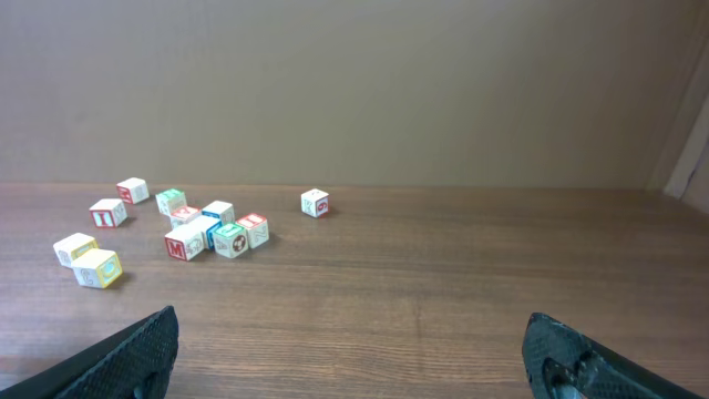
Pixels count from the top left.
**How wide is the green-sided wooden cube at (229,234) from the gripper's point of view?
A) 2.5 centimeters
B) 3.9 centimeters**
B

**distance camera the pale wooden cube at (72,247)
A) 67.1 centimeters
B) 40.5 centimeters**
B

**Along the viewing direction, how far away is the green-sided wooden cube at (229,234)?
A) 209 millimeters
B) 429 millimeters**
B

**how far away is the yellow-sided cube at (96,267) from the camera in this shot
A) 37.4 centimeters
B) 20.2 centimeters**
A

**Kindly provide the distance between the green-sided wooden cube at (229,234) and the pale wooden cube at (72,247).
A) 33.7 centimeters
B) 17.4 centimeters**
B

